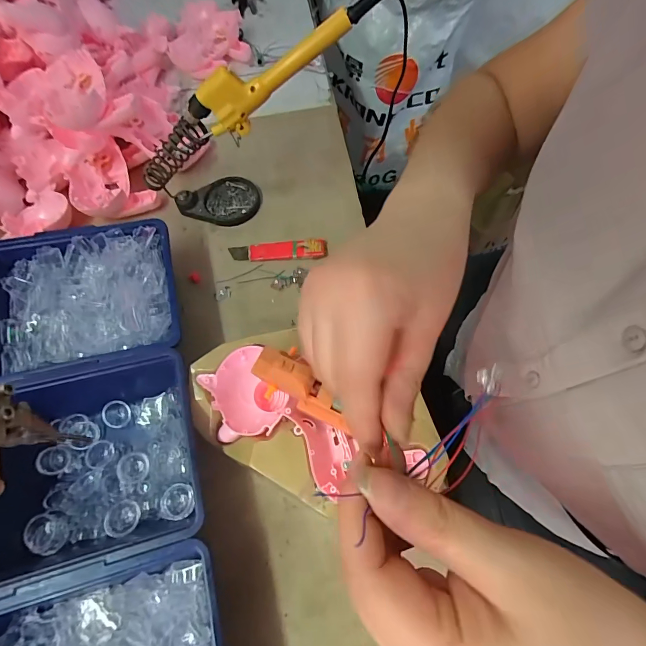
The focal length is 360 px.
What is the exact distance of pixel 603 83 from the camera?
194 mm

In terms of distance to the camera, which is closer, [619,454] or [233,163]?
[619,454]

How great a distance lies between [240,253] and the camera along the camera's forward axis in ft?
1.337

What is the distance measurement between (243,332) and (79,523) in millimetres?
205

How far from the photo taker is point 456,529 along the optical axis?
0.395ft

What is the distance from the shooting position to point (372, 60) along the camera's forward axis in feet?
2.155

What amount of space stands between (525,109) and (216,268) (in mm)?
317

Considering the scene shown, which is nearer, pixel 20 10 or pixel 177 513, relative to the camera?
pixel 177 513

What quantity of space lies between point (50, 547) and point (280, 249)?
1.073 ft

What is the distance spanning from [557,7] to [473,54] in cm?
18.8

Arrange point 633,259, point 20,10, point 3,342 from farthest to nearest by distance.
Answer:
point 20,10 > point 3,342 > point 633,259

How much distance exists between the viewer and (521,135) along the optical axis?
278mm

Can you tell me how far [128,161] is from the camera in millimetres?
466

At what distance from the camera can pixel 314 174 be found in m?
0.455

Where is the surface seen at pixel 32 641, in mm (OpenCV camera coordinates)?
(-193, 211, 241)

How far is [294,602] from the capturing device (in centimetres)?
28.0

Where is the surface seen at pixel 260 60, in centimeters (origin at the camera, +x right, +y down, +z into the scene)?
(-9.4, -39.3, 54.3)

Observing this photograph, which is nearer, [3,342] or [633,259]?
[633,259]

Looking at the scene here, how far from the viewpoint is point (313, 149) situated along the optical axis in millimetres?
472

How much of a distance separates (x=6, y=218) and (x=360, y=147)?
63.3 cm

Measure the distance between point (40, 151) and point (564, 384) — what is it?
2.011 ft

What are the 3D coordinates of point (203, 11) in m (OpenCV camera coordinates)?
(-0.196, -0.510, 0.595)

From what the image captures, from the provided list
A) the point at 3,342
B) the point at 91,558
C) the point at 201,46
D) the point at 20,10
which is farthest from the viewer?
the point at 201,46
